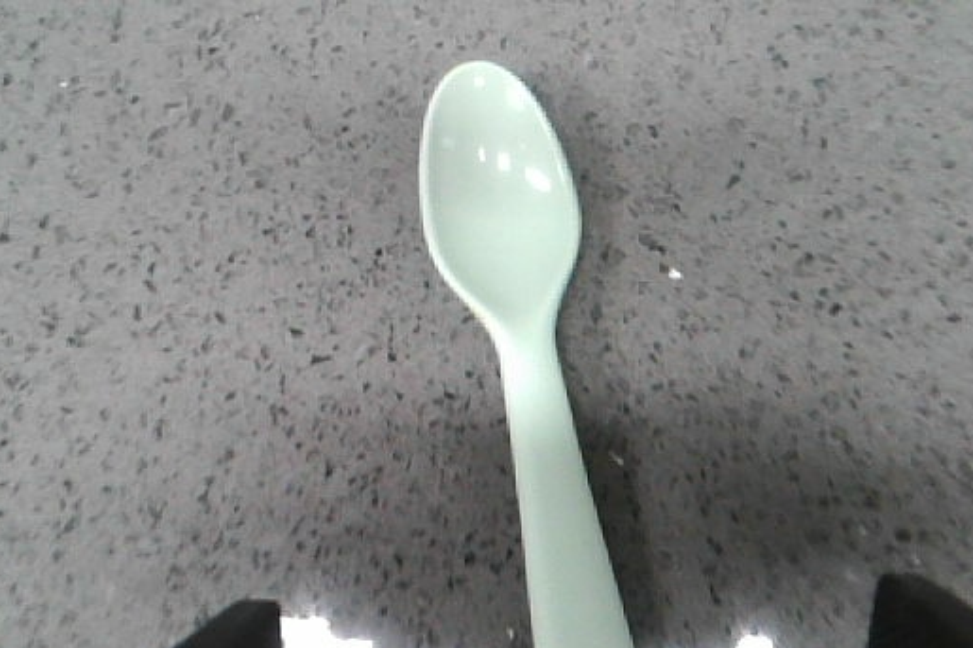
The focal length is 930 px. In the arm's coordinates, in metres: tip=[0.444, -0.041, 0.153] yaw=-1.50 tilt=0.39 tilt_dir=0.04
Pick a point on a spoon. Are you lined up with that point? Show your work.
Spoon: pixel (499, 197)
Spot straight below the gripper: (561, 562)
Gap right in the image ≈ -0.014 m
Gap up in the image ≈ 0.076 m
Image right, in the arm's axes = (cos(yaw), sin(yaw)) = (cos(-1.50), sin(-1.50)) = (0.071, -0.997)
Image up, in the arm's axes = (-sin(yaw), cos(yaw)) = (0.997, 0.071)
Move = gap right × image right + gap up × image up = -0.014 × (0.071, -0.997) + 0.076 × (0.997, 0.071) = (0.075, 0.019) m
Target = tip + move = (0.444, -0.041) + (0.075, 0.019) = (0.519, -0.022) m
Length of the move = √(0.075² + 0.019²) = 0.077 m
Lined up (within 0.02 m)? 0.077 ≥ 0.02, so no
